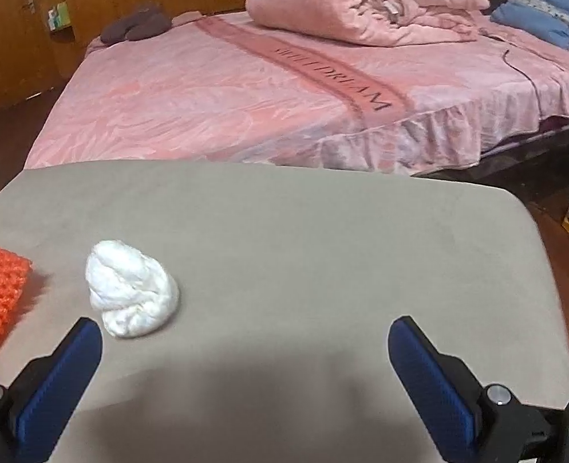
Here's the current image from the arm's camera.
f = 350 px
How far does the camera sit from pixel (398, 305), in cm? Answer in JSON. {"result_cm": 19.3}
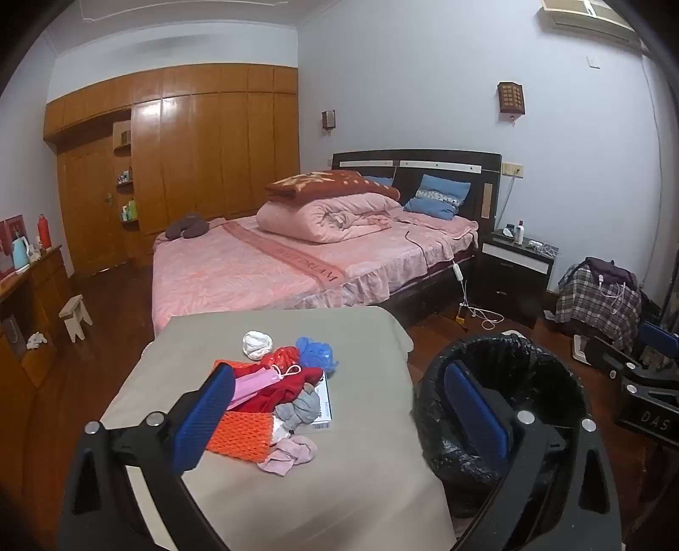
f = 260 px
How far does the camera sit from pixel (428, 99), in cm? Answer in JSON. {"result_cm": 165.5}
